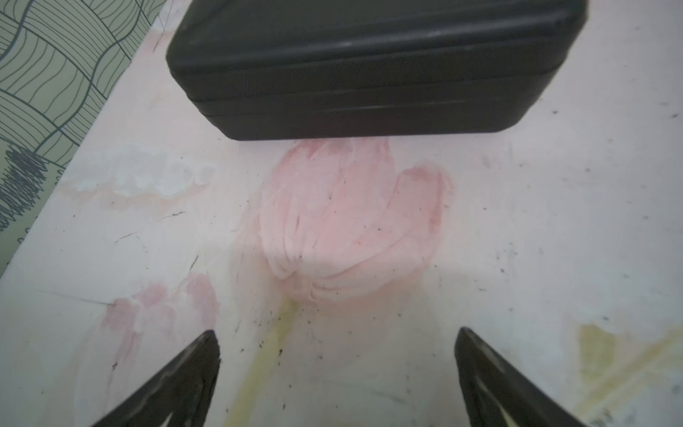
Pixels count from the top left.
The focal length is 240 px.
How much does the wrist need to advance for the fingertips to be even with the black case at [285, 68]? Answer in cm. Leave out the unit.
6
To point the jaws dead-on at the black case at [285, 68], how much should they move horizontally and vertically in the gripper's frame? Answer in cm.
left 2, then up 9
